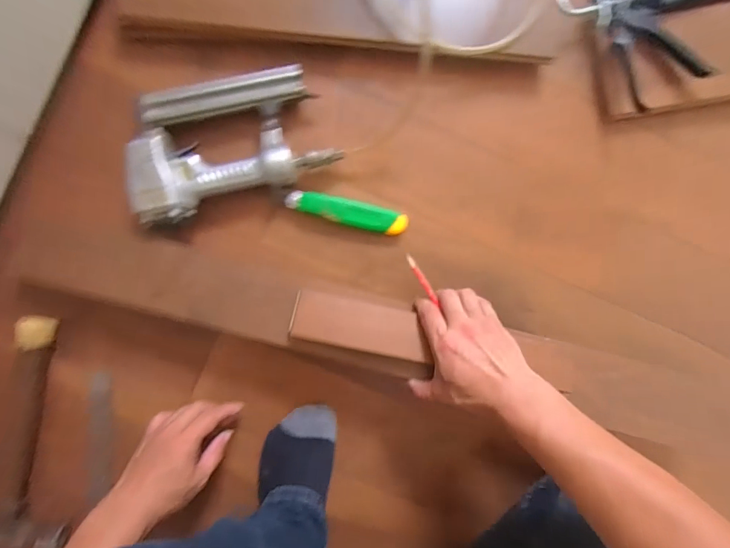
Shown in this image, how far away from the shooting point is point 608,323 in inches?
21.35

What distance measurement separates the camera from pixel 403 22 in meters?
0.51

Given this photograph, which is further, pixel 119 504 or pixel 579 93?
pixel 579 93

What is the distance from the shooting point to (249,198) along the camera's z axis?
1.740 ft

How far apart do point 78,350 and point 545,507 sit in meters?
0.62

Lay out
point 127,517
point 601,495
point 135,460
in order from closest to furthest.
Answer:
1. point 601,495
2. point 127,517
3. point 135,460

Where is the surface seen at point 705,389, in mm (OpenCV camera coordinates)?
(430, 146, 499)

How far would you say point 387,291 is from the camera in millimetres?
543

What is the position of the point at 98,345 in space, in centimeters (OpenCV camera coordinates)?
(-35.0, 9.3, 51.8)

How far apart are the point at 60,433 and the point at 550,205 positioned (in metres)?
0.73

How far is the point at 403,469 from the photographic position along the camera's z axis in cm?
59.0

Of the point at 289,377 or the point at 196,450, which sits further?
the point at 289,377

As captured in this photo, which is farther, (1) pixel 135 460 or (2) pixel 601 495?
(1) pixel 135 460

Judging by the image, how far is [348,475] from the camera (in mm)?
573

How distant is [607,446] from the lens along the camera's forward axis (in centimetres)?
33.9

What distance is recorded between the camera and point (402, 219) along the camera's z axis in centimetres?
52.8

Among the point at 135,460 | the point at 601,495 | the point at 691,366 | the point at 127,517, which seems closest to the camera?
the point at 601,495

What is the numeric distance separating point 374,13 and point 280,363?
492 mm

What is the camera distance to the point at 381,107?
20.64 inches

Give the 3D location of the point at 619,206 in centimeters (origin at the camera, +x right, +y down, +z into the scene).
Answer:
(36.3, -9.6, 56.4)

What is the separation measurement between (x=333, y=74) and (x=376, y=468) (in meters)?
0.56

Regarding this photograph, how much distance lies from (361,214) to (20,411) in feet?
1.68

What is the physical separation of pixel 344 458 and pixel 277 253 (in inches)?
12.30
